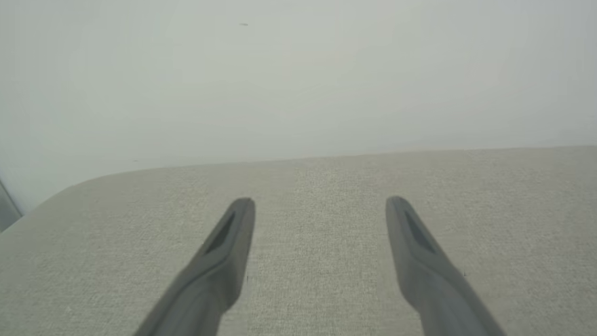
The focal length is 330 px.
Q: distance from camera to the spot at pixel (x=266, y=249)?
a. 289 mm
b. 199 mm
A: a
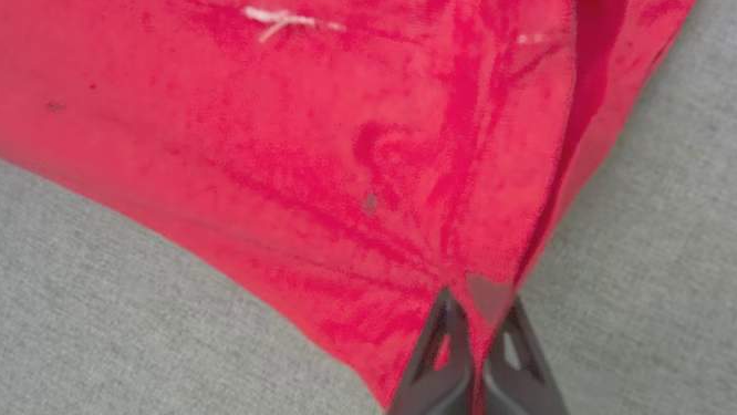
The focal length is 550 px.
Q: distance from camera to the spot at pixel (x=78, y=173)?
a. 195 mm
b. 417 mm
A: a
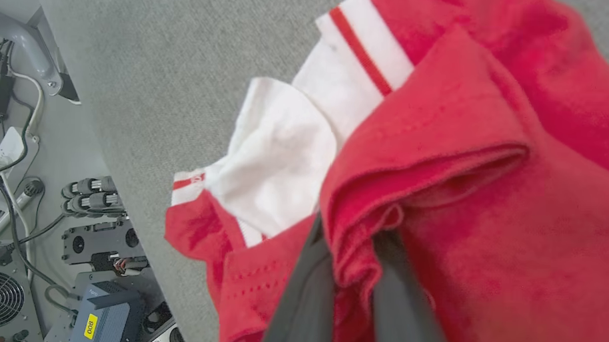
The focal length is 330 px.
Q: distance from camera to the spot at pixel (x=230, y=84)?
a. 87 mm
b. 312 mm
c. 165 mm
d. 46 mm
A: c
